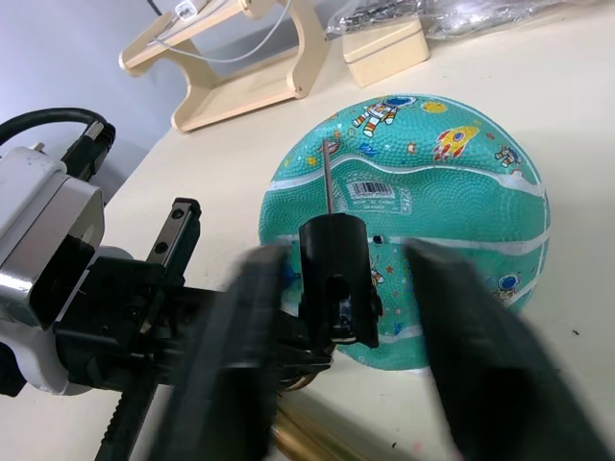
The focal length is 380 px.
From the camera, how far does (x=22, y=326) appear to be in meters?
0.14

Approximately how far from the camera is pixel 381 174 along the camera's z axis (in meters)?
0.22

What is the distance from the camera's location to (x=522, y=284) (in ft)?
0.57

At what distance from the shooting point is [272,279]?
83 millimetres

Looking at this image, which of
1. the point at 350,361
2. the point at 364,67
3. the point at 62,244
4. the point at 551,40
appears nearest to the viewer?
the point at 62,244

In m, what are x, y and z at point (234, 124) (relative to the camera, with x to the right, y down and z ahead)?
(-0.129, -0.181, 0.660)

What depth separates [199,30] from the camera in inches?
22.28

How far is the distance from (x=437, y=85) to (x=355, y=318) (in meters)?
0.42

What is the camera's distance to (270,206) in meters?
0.27

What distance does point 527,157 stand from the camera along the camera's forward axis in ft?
0.58

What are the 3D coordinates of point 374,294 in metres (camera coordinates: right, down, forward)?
(0.017, 0.017, 0.096)

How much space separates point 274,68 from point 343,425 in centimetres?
61.6

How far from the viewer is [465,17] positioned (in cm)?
45.6

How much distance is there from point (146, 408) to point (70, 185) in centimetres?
9.5

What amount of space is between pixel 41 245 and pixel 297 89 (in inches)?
20.40

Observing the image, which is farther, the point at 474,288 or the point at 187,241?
the point at 187,241

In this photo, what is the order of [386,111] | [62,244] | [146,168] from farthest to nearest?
1. [146,168]
2. [386,111]
3. [62,244]

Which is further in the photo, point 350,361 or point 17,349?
point 350,361

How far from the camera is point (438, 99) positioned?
0.643 ft

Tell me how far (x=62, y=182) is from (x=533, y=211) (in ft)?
0.61

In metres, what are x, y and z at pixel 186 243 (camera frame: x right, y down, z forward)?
(-0.058, 0.008, 0.178)

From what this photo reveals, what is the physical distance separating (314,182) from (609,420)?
20.6 centimetres

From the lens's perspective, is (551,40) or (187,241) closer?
(187,241)
